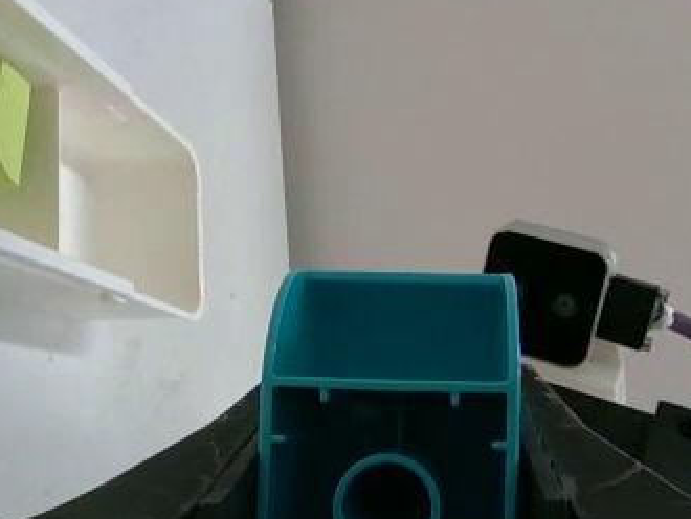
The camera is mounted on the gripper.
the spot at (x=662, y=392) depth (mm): 790
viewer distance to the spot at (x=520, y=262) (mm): 275
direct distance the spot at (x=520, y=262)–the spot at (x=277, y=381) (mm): 186
